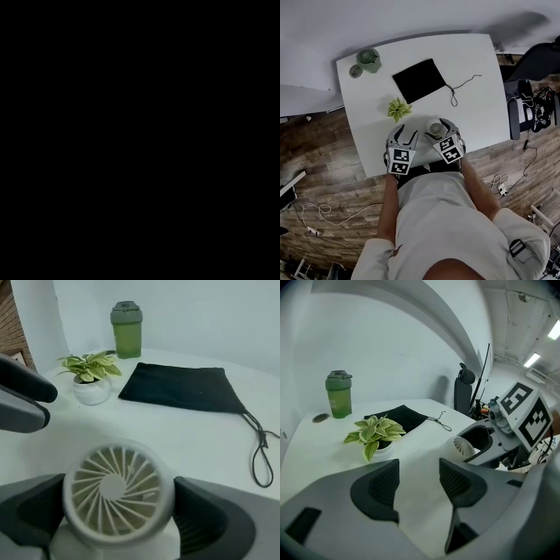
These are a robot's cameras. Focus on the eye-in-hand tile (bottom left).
depth at the small white fan at <118, 492> (centimeters) = 6.8
depth at the spot at <99, 464> (centimeters) = 7.9
depth at the spot at <106, 422> (centimeters) = 18.4
depth at the spot at <27, 317> (centimeters) = 42.6
depth at the spot at <164, 428> (centimeters) = 17.5
